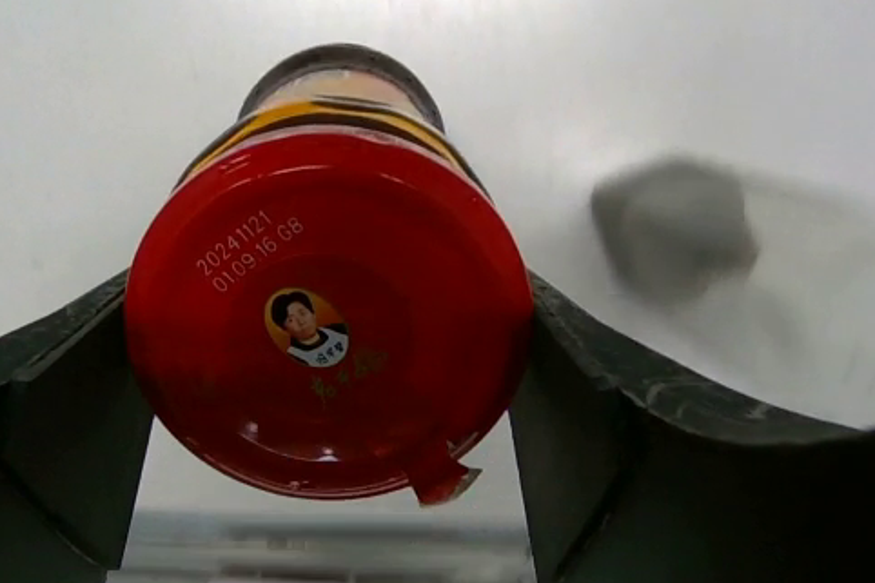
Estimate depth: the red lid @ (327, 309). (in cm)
About 10.9 centimetres.
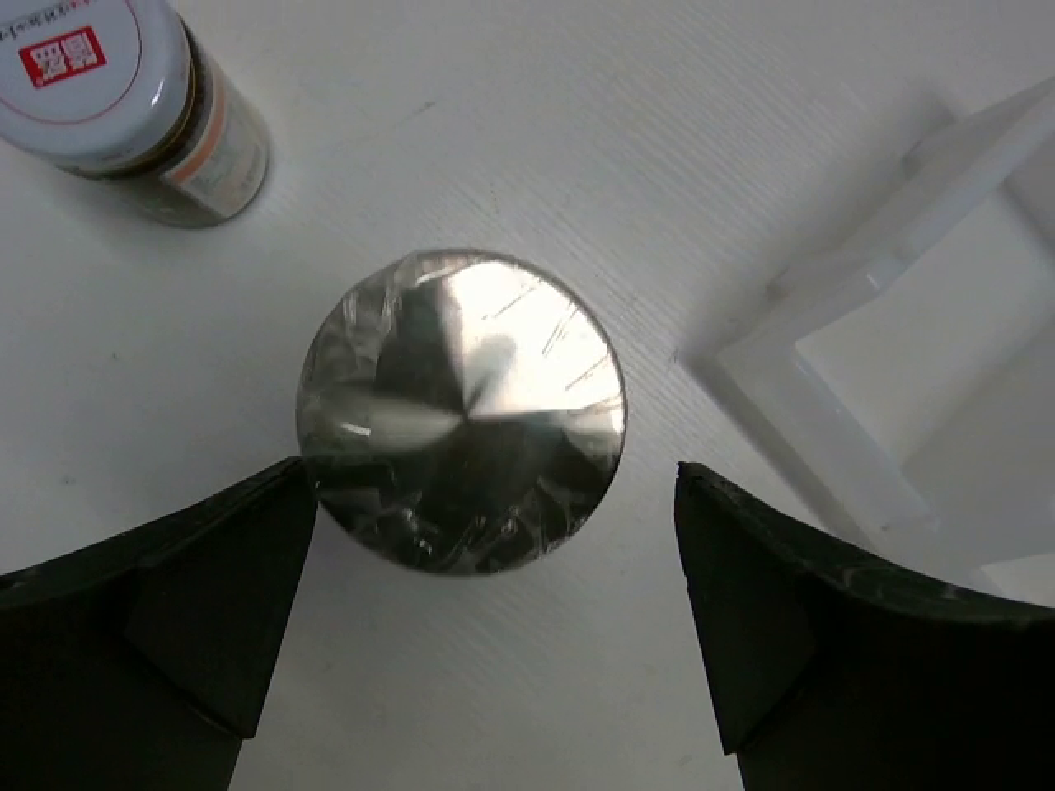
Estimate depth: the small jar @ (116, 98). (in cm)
About 17.1 centimetres.
